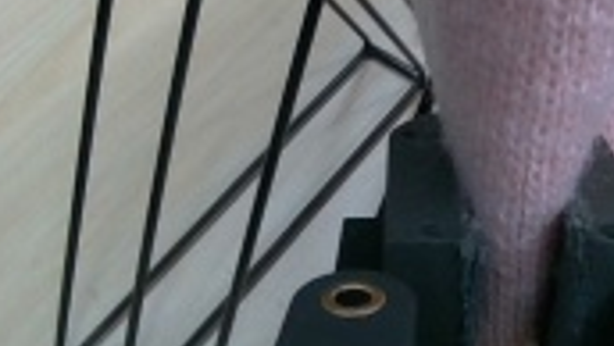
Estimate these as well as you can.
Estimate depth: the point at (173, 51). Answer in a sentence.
From the viewpoint of this photo, the point at (173, 51) is 383 mm away.
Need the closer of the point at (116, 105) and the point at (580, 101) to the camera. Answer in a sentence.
From the camera's viewpoint, the closer of the point at (116, 105) and the point at (580, 101) is the point at (580, 101).
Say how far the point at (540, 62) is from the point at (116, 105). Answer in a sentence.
Measured in 3D, the distance from the point at (540, 62) to the point at (116, 105) is 317 mm.
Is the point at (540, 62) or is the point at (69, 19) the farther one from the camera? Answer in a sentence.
Of the two, the point at (540, 62) and the point at (69, 19), the farther is the point at (69, 19).
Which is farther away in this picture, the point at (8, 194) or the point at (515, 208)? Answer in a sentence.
Of the point at (8, 194) and the point at (515, 208), the one sitting further away is the point at (8, 194).
